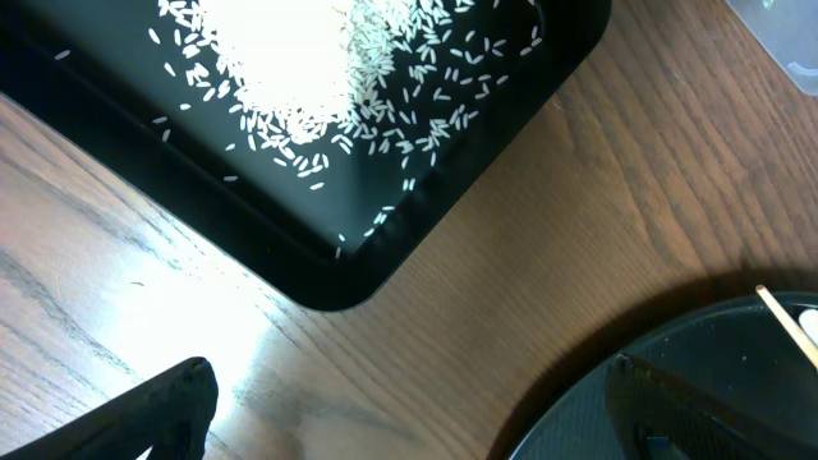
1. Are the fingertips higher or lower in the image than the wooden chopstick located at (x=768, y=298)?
Lower
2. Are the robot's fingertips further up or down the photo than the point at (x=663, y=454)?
Up
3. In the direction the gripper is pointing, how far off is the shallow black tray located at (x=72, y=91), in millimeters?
110 millimeters
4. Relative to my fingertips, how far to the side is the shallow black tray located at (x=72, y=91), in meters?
0.142 meters to the left
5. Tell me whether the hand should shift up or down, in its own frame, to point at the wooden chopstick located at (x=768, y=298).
Down
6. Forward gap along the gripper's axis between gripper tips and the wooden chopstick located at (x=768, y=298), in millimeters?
135 millimeters
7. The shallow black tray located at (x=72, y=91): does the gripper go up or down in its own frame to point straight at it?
Up
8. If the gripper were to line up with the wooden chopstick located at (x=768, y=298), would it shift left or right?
Right
